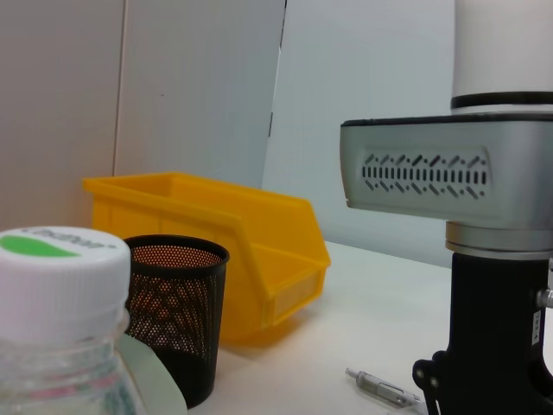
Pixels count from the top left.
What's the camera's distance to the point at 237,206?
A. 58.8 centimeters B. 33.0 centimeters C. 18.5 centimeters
A

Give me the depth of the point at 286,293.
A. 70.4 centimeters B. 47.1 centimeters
B

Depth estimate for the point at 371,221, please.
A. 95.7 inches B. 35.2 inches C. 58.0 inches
B

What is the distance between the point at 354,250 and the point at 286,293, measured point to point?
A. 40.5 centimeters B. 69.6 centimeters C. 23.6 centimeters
A

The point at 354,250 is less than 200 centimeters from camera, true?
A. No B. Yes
B

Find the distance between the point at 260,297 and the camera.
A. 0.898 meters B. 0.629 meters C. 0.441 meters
C

